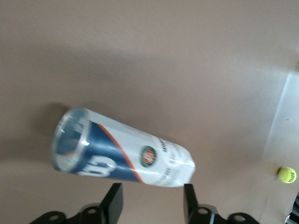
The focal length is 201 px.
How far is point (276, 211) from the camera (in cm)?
112.8
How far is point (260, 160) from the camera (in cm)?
71.9
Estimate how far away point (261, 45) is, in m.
0.479
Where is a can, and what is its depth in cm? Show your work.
Pixel: (123, 155)
Edge pixels: (119, 179), (129, 126)
Apparent span = √((129 - 119)² + (179 - 126)²) = 54 px
Physical span ≈ 6.8 cm
Distance = focal length × physical span / apparent span = 201 × 6.8 / 54 = 25.3 cm
